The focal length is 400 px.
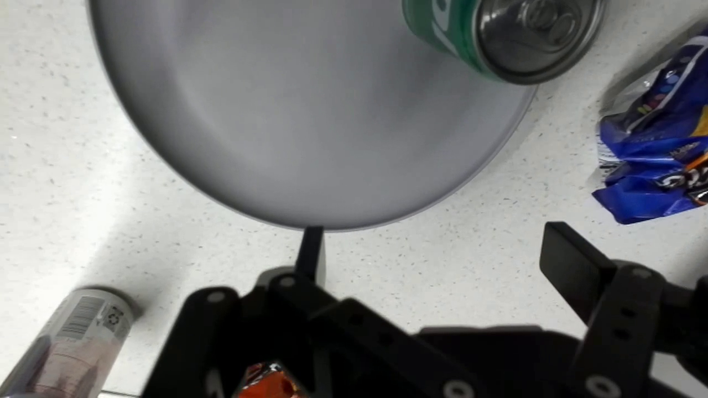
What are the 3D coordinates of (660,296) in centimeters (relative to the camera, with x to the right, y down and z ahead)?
(7.4, 2.5, 9.9)

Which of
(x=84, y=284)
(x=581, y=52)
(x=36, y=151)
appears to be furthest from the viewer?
(x=84, y=284)

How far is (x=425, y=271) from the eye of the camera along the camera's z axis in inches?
14.11

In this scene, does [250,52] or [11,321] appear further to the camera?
[11,321]

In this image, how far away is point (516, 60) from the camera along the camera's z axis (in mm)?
158

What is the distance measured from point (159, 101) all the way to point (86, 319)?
178 millimetres

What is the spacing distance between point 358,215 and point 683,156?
8.49 inches

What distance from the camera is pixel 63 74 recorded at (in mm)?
245

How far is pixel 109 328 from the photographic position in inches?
12.17

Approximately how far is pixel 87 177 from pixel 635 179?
37.8cm

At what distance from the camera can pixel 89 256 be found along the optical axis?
0.315m

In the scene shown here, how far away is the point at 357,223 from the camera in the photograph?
0.302 metres

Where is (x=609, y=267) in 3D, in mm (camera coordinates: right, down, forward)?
(75, 22, 119)

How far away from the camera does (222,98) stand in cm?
25.8

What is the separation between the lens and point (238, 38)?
0.242m

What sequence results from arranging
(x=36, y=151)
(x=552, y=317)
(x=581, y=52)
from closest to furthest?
(x=581, y=52) < (x=36, y=151) < (x=552, y=317)

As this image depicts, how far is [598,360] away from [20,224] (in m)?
0.365

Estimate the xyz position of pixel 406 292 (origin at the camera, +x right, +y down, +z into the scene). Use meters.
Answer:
(0.045, 0.090, 0.369)

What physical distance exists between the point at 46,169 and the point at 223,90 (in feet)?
0.450

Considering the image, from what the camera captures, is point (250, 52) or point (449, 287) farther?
point (449, 287)

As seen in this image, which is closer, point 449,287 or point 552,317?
point 449,287

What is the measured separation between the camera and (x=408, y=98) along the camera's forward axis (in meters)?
0.270

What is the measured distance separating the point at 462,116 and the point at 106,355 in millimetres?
311
